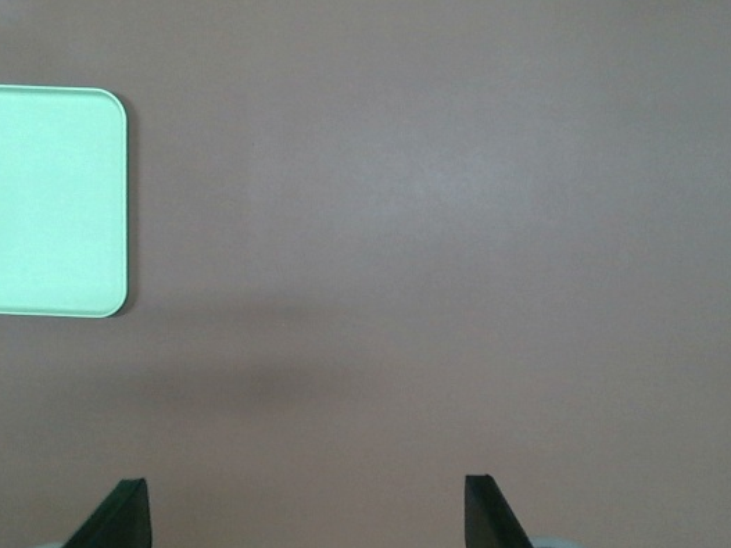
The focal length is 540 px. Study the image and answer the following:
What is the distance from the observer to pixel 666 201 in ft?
2.121

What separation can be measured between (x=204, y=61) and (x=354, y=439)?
48.3cm

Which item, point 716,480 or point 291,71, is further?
point 716,480

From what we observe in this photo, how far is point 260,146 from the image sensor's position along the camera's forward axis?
2.052 feet

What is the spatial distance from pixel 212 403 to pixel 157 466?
0.364 feet

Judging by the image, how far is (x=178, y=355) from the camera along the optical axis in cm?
64.4

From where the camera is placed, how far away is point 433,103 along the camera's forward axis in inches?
24.72

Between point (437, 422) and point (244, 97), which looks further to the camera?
point (437, 422)

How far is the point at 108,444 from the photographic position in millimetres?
650

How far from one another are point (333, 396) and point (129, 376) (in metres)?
0.252

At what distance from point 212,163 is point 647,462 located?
647mm

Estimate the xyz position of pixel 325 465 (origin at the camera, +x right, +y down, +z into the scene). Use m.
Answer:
(-0.051, 0.239, 0.661)

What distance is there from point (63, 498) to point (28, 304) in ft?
0.826

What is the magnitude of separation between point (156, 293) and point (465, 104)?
0.428 m

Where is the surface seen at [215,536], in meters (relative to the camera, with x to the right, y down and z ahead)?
(-0.191, 0.335, 0.665)

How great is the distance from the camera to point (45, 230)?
623mm

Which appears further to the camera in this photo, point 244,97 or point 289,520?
point 289,520

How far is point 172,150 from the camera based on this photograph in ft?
2.042

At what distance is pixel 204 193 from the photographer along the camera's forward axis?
2.061ft

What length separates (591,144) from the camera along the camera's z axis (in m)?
0.638

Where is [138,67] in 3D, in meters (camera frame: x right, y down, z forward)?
(-0.263, -0.239, 0.613)
